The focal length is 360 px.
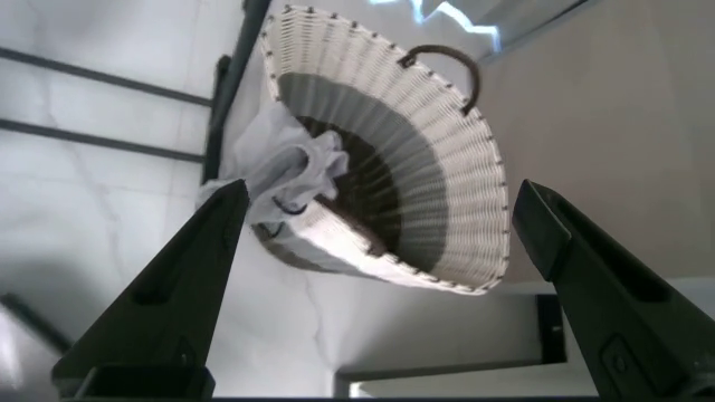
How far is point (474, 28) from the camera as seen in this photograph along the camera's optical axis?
1412mm

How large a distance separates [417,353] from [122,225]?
801mm

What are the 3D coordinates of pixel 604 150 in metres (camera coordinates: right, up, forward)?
(0.660, 0.134, 0.950)

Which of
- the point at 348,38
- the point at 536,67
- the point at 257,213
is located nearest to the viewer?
the point at 257,213

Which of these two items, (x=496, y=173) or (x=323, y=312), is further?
(x=323, y=312)

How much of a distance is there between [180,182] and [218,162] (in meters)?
0.09

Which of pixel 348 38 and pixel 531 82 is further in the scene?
pixel 531 82

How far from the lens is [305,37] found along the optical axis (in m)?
0.58

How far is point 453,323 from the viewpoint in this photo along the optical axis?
3.560 ft

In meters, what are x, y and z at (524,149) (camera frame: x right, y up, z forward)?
(0.536, 0.165, 1.146)

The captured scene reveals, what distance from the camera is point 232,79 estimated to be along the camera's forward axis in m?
0.61

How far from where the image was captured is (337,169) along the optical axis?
1.494 ft

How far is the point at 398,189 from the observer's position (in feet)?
2.82

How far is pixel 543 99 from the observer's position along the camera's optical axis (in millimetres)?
1109

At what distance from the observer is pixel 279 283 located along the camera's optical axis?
86.9 centimetres

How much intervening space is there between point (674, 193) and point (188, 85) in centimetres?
115.8

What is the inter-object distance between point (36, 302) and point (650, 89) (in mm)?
1404

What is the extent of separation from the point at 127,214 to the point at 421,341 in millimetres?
806

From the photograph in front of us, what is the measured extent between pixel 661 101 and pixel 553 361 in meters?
0.85

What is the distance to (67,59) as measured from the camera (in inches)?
29.72

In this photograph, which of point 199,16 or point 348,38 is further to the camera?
point 199,16

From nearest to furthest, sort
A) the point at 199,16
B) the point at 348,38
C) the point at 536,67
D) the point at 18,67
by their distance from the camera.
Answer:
the point at 348,38 < the point at 18,67 < the point at 199,16 < the point at 536,67

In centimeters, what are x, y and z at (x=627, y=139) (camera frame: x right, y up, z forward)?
(68.8, 15.7, 90.8)
